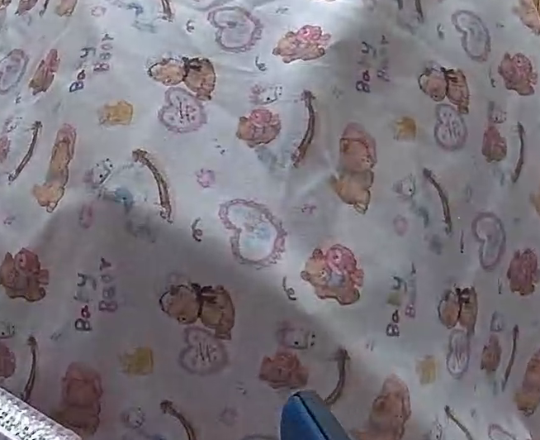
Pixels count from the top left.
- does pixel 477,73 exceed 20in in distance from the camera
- No
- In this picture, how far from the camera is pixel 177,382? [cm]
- 24.7cm.
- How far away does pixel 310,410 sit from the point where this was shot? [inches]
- Pixel 310,410 sits about 4.1in away.
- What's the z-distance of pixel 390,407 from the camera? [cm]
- Somewhere near 23.4cm.
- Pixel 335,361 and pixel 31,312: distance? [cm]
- 16.2cm
